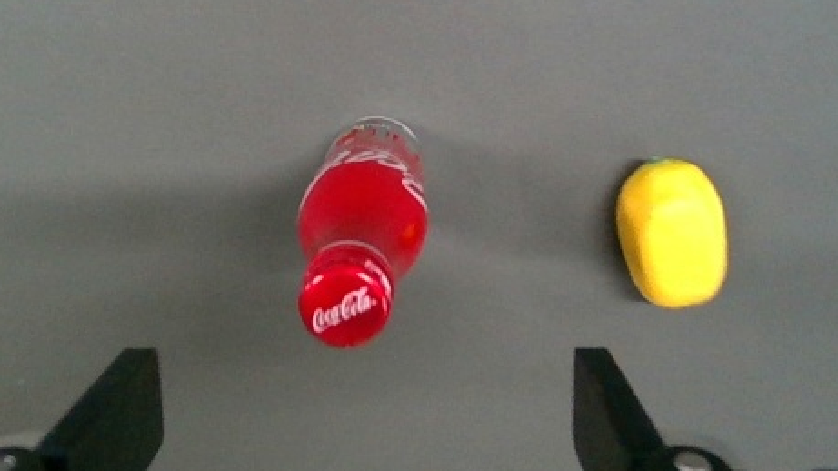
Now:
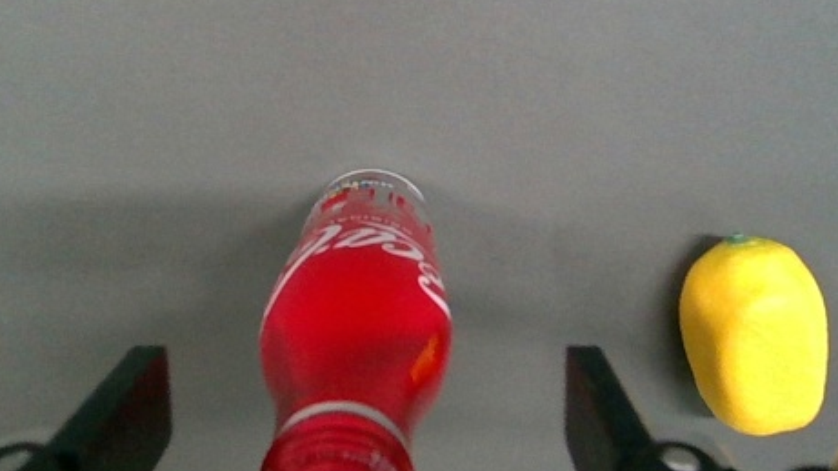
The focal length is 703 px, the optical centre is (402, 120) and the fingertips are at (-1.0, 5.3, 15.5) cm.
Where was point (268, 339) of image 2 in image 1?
[300, 221]
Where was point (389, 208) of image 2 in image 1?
[386, 140]
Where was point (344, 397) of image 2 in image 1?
[348, 242]
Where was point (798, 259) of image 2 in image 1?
[703, 174]
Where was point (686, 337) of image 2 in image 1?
[621, 238]
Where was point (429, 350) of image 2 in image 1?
[410, 229]
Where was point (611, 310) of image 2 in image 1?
[563, 219]
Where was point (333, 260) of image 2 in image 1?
[343, 170]
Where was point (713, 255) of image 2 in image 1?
[639, 173]
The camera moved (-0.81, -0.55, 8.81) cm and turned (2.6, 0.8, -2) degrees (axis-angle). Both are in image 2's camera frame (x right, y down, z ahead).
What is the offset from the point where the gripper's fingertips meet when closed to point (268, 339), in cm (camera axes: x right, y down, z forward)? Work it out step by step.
Same point in image 1: (300, 221)
Lens distortion: small
Without the rotation = (300, 221) rotated by (-2.6, -0.8, 2) degrees = (285, 250)
Shift in y = 250 - 339 = -89 px
Pixels from centre = 250 - 120 = 130 px
Depth = (focal length · move down - pixels from centre · move ahead) / shift = (703 · (-0.55) - 130 · 8.81) / (-89) = (-386.65 - 1145.3) / (-89) = -1531.95 / (-89) = 17.2 cm
Right of the camera = (x - centre x) · depth / focal length = (268 - 402) · 17.2 / 703 = -3.3 cm
Down from the camera = (y - centre y) · depth / focal length = (339 - 120) · 17.2 / 703 = 5.4 cm
From the fingertips = (right, down, depth) - fingertips = (-3.3, 5.4, 17.2) - (-1.0, 5.3, 15.5) = (-2.3, 0.1, 1.7) cm
Is that point where the fingertips would close? no
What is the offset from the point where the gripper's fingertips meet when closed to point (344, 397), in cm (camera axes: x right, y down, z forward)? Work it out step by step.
Same point in image 1: (348, 242)
Lens distortion: small
Without the rotation = (348, 242) rotated by (-2.6, -0.8, 2) degrees = (333, 273)
Shift in y = 273 - 397 = -124 px
Pixels from centre = 273 - 120 = 153 px
Depth = (focal length · move down - pixels from centre · move ahead) / shift = (703 · (-0.55) - 153 · 8.81) / (-124) = (-386.65 - 1347.93) / (-124) = -1734.58 / (-124) = 14.0 cm
Right of the camera = (x - centre x) · depth / focal length = (344 - 402) · 14.0 / 703 = -1.2 cm
Down from the camera = (y - centre y) · depth / focal length = (397 - 120) · 14.0 / 703 = 5.5 cm
From the fingertips = (right, down, depth) - fingertips = (-1.2, 5.5, 14.0) - (-1.0, 5.3, 15.5) = (-0.2, 0.2, -1.5) cm
Is that point where the fingertips would close? yes
